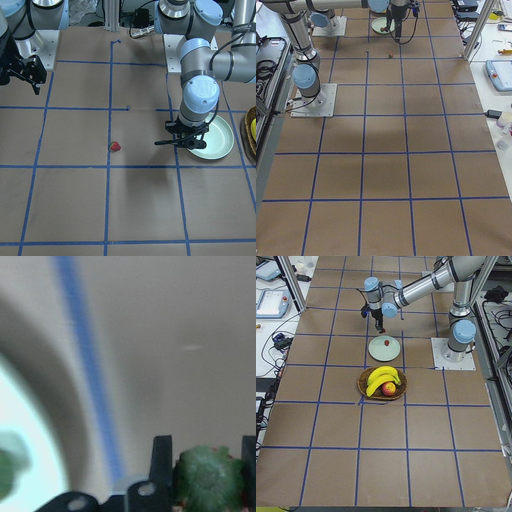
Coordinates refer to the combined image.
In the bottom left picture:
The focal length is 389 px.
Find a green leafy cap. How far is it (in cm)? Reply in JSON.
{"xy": [209, 490], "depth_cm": 13.0}
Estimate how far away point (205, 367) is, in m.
0.181
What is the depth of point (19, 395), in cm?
18.3
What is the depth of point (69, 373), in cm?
18.8
